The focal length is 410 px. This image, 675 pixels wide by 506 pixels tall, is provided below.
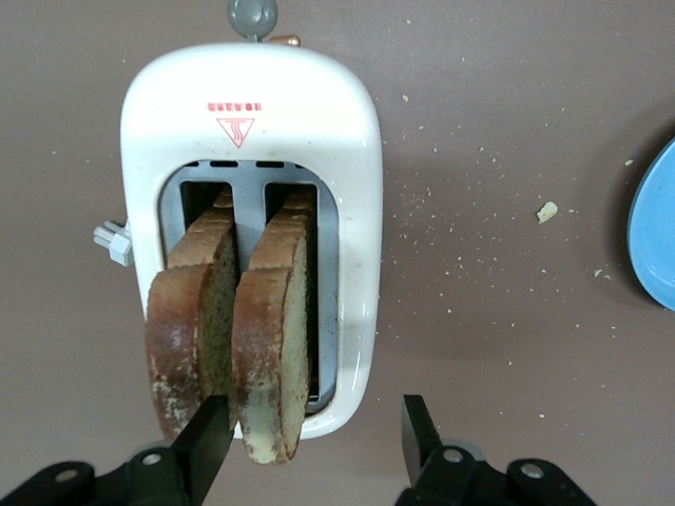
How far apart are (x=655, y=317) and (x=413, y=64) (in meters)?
0.330

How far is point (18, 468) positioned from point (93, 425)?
0.395 feet

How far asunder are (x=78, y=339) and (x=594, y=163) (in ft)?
1.684

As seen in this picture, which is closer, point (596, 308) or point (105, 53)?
point (105, 53)

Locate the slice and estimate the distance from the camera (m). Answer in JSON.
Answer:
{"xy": [273, 347], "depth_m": 0.150}

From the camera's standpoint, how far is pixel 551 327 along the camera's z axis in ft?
1.302

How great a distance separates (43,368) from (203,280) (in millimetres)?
385

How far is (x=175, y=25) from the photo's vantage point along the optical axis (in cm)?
31.2

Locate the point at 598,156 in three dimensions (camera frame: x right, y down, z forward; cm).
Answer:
(21.5, -8.4, 33.9)

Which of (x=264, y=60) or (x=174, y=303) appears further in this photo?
(x=264, y=60)

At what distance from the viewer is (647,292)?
0.355 meters

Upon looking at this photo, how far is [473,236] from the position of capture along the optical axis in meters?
0.366

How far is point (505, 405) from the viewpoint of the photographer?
431 mm

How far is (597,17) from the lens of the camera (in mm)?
304

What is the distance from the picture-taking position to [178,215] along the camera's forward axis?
0.203 m

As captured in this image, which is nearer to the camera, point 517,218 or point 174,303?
point 174,303

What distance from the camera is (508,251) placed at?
37.0 cm

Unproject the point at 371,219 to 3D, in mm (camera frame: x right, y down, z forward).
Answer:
(15, -19, 201)
